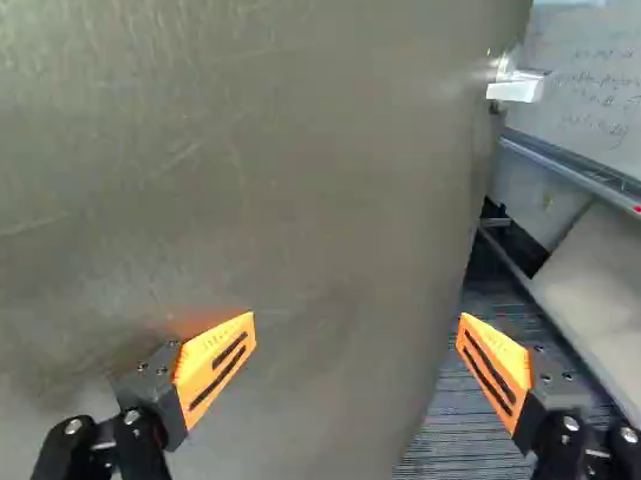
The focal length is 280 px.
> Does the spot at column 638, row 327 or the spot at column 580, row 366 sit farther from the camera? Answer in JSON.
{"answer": "spot at column 580, row 366"}
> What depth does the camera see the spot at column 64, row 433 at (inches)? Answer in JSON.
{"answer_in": 3.9}
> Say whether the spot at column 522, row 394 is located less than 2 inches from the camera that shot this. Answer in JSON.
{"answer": false}
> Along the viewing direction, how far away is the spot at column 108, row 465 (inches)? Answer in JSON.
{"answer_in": 4.1}
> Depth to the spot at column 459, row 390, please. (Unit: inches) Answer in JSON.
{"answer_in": 37.8}
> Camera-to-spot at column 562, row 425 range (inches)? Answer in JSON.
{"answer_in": 3.5}
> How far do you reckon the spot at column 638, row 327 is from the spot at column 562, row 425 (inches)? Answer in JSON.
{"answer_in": 49.2}
